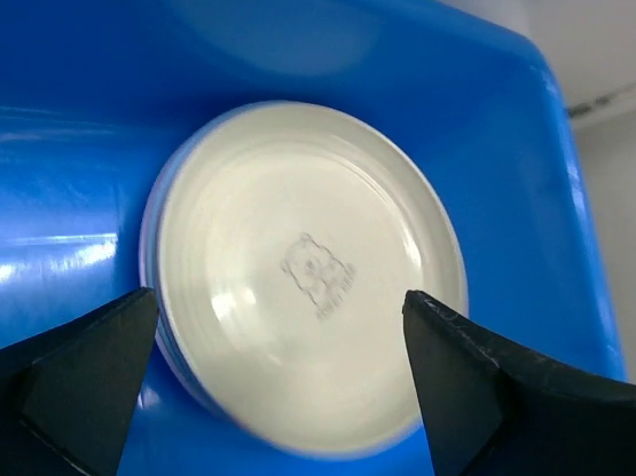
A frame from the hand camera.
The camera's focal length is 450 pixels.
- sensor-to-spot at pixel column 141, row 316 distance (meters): 0.134
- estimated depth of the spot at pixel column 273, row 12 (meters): 0.201
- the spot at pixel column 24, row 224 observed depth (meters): 0.201
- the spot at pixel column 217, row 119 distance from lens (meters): 0.233
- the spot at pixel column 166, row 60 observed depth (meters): 0.210
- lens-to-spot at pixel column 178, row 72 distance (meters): 0.221
